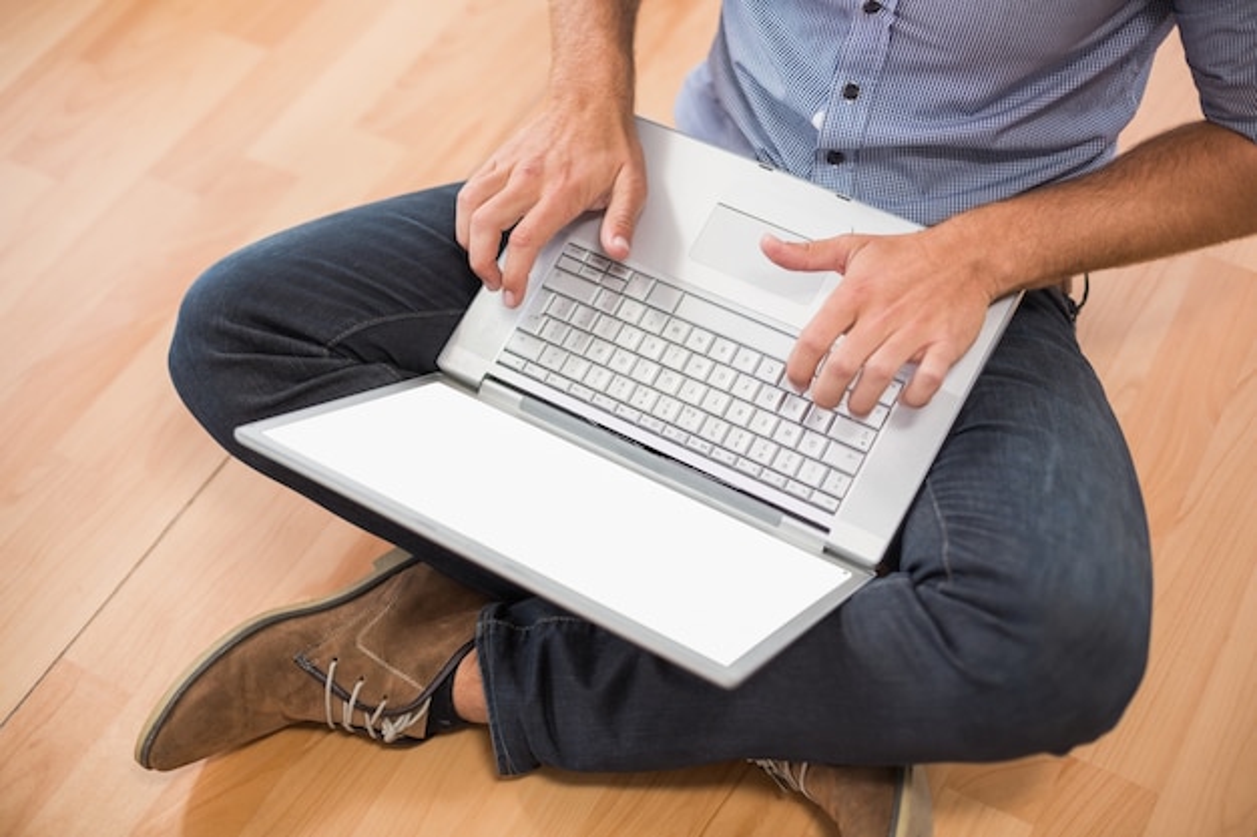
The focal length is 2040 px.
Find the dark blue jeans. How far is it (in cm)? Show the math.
Location: (854, 685)
Edges: (171, 348), (1143, 669)
Span in pixels = sqrt((1143 - 171)**2 + (669 - 348)**2) = 1024 px
Actual span ~ 62.6 cm
Distance = focal length * actual span / span in pixels = 2040 * 62.6 / 1024 = 124.7 cm
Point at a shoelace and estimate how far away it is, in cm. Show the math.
Location: (370, 719)
Edges: (324, 695), (408, 727)
Span in pixels = sqrt((408 - 324)**2 + (727 - 695)**2) = 90 px
Actual span ~ 6.0 cm
Distance = focal length * actual span / span in pixels = 2040 * 6.0 / 90 = 136.0 cm
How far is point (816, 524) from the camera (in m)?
1.223
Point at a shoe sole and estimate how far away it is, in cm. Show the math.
Location: (252, 629)
Edges: (135, 745), (412, 556)
Span in pixels = sqrt((412 - 135)**2 + (745 - 556)**2) = 335 px
Actual span ~ 22.5 cm
Distance = focal length * actual span / span in pixels = 2040 * 22.5 / 335 = 137.0 cm
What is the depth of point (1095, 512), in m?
1.217
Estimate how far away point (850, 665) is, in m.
1.225
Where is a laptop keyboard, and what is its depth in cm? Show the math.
Location: (689, 382)
Edges: (537, 302), (858, 470)
Span in pixels = sqrt((858 - 537)**2 + (470 - 302)**2) = 362 px
Actual span ~ 22.4 cm
Distance = focal length * actual span / span in pixels = 2040 * 22.4 / 362 = 126.2 cm
